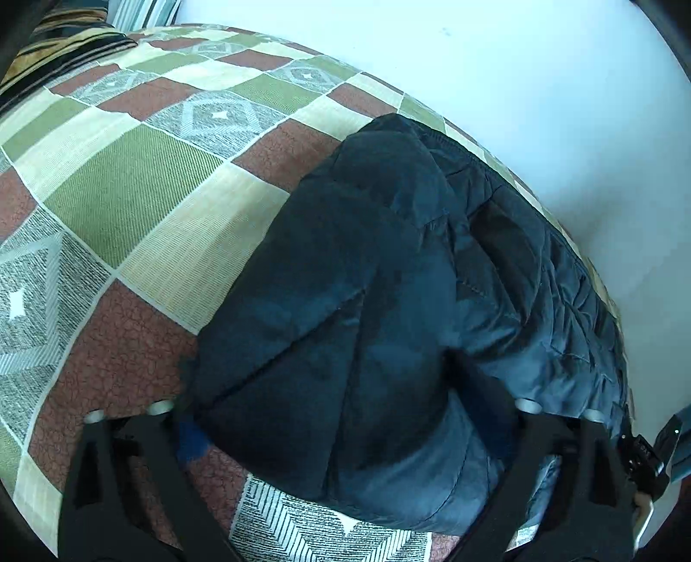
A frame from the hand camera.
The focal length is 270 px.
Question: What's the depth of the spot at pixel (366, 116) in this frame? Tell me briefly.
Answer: Close to 294 mm.

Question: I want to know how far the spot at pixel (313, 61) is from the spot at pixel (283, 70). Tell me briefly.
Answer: Straight line: 121 mm.

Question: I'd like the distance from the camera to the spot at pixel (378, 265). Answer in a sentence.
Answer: The camera is 123 mm from the spot at pixel (378, 265).

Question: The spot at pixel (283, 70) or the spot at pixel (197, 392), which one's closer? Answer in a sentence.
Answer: That would be the spot at pixel (197, 392).

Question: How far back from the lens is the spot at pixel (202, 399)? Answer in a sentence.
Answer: It's 78 mm away.

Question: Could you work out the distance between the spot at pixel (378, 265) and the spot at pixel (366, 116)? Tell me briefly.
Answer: 264 mm

